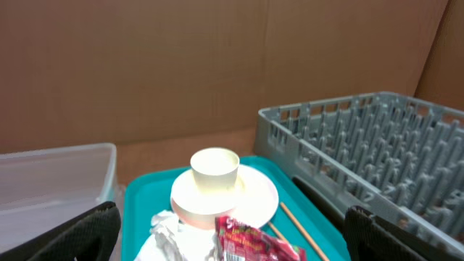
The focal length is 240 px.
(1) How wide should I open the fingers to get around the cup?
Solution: 6.6 centimeters
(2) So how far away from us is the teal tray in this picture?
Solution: 44.7 centimeters
